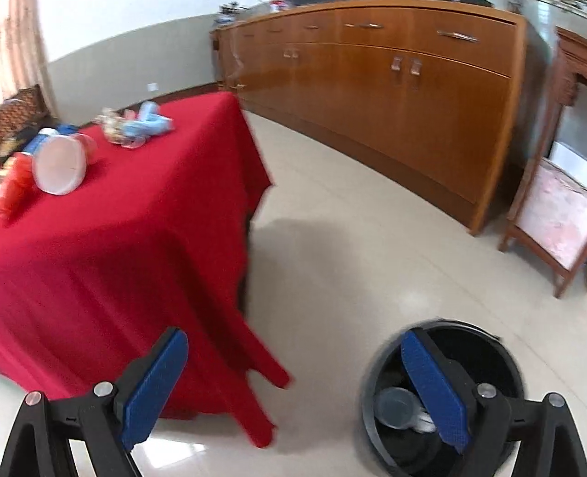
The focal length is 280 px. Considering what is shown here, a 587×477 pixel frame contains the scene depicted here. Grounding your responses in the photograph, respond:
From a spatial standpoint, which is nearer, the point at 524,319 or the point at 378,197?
the point at 524,319

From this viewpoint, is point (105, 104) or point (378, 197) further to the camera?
point (105, 104)

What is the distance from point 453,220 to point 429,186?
0.155 m

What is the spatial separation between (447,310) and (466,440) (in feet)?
2.264

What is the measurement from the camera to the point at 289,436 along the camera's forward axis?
1.414 ft

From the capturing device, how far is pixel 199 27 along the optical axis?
6.955 feet

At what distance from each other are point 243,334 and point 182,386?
158 mm

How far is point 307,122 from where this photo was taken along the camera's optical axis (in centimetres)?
146.5

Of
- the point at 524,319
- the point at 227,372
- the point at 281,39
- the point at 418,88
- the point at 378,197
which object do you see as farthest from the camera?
the point at 281,39

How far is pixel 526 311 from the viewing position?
59.2cm

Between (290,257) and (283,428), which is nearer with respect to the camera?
(283,428)

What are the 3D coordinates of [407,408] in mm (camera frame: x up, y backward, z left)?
(-300, -407, -205)

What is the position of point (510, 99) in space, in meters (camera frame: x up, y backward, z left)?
(0.404, -0.546, -0.609)

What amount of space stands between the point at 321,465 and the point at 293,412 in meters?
0.122

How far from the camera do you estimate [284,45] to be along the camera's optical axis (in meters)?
1.323

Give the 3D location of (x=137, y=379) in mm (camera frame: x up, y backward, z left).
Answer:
(-44, -71, 50)

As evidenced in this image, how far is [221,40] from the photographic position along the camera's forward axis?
191.8cm

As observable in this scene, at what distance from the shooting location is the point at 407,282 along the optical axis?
0.714 m

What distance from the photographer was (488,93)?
60.3 cm

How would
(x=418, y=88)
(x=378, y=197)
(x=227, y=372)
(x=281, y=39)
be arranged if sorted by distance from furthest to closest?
1. (x=281, y=39)
2. (x=378, y=197)
3. (x=418, y=88)
4. (x=227, y=372)

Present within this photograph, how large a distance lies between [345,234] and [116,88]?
2.666m

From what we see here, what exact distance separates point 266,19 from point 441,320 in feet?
5.882

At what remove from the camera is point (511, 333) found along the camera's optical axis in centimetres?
55.0
